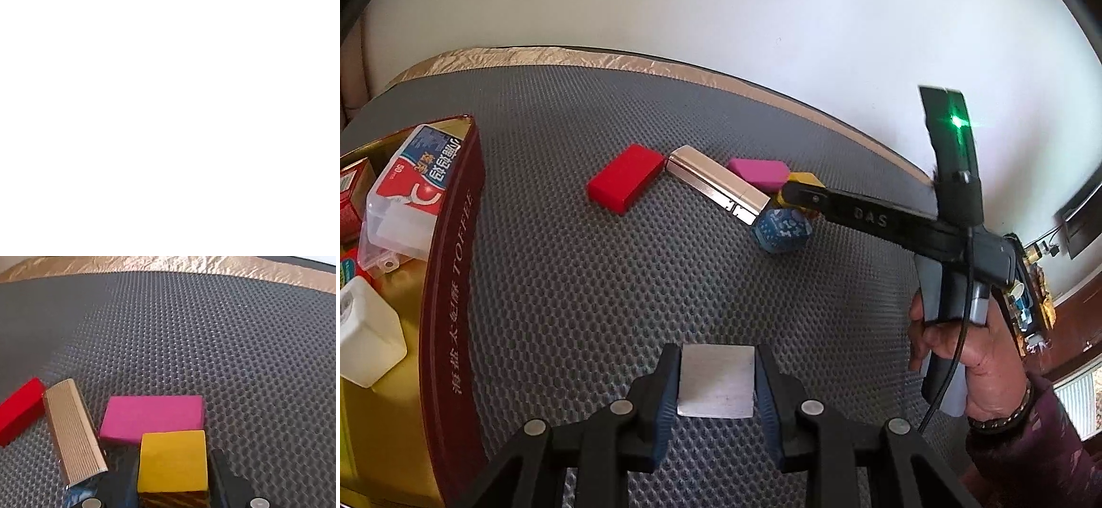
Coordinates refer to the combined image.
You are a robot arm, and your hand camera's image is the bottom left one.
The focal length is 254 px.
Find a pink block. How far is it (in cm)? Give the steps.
Location: (152, 416)
Opposite edges: (103, 420), (204, 420)
Size in the image = 204 − 103 = 101 px
Actual size ≈ 5.8 cm
Depth = focal length × actual size / size in the image = 254 × 5.8 / 101 = 14.6 cm
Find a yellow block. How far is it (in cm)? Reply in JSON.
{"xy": [172, 462], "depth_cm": 10.3}
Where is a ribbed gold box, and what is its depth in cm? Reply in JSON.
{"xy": [74, 433], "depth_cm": 14.0}
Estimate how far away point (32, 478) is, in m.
0.158
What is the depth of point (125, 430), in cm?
13.7
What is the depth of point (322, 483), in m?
0.125
